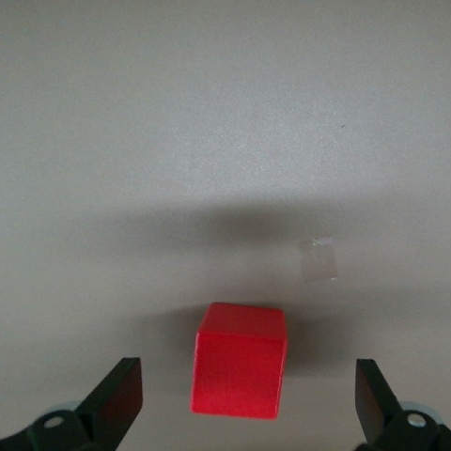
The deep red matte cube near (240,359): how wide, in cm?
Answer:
roughly 4.9 cm
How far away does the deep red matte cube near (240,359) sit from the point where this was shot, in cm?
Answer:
roughly 19.7 cm
